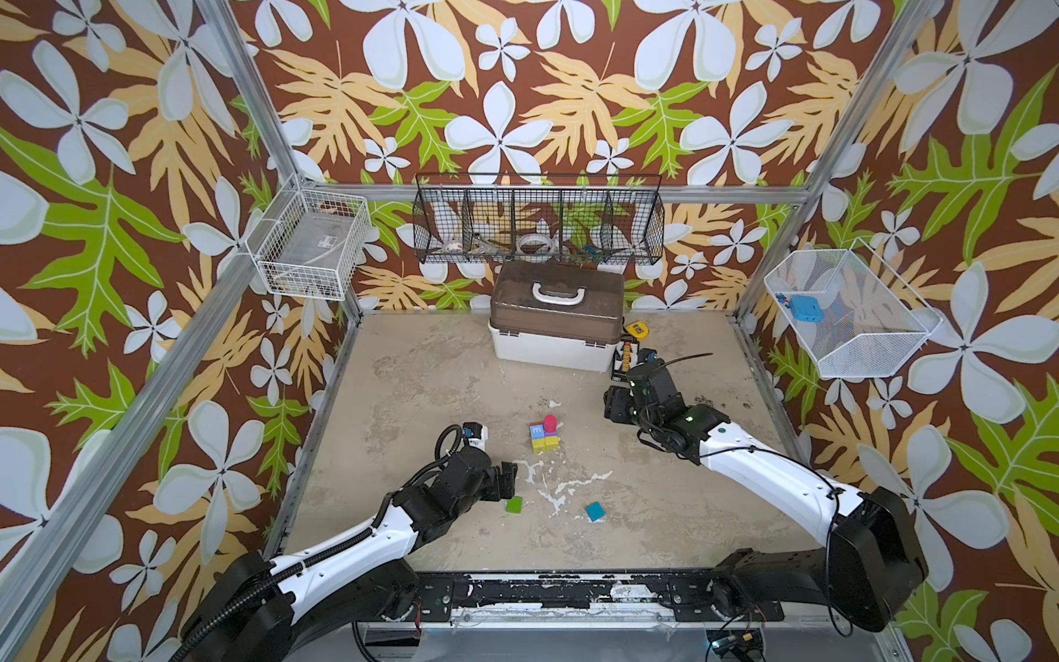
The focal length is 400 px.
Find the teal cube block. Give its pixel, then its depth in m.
(595, 511), 0.863 m
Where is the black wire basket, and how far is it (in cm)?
(514, 219), 98.5 cm
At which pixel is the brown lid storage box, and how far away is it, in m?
(545, 315), 0.939 m
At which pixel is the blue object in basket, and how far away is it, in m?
(806, 308), 0.870 m
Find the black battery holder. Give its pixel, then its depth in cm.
(626, 356), 110.3 cm
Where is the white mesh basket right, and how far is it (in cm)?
(872, 323), 79.2 cm
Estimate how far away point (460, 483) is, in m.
0.633
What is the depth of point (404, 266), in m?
1.142
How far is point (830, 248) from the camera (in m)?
0.901
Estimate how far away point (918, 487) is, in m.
0.689
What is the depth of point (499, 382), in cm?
106.9
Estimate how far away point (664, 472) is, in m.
0.923
